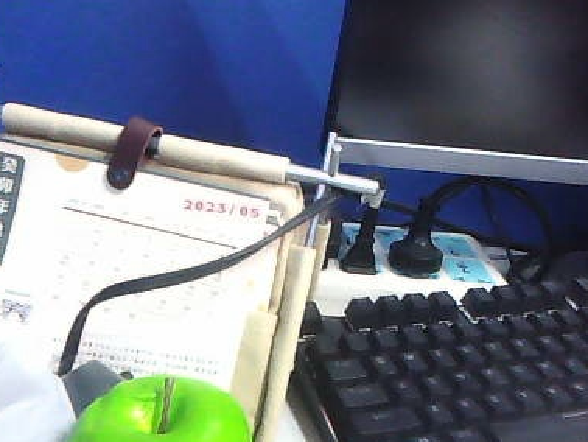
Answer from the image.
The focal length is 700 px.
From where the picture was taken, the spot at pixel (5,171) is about 372 millimeters away.
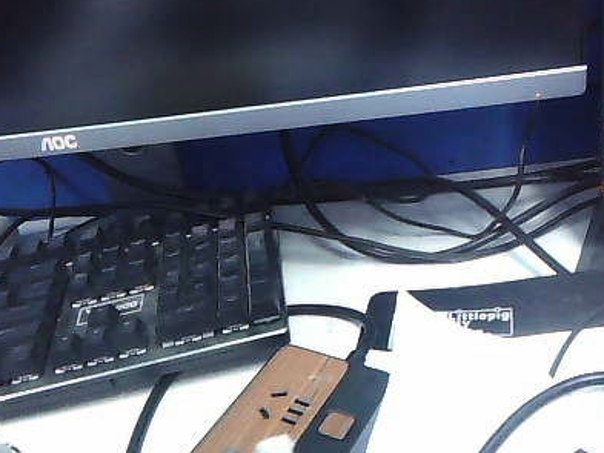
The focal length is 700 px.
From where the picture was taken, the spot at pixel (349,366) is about 374 millimeters away.
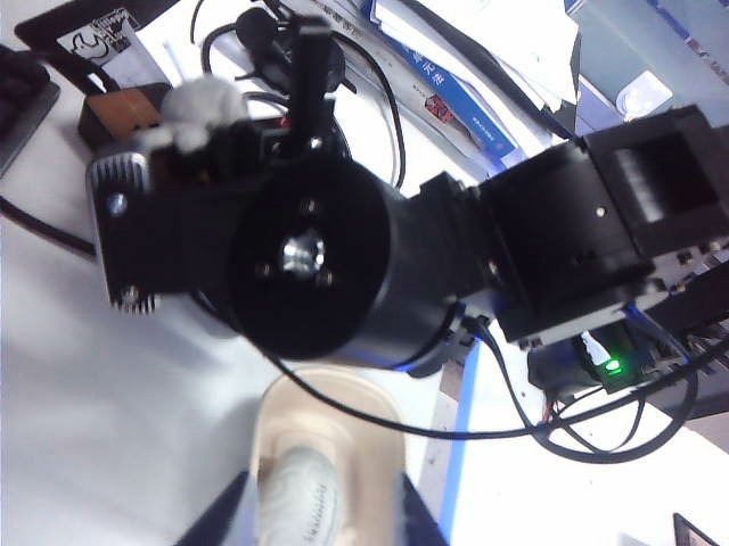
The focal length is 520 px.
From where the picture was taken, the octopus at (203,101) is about 314 millimeters away.
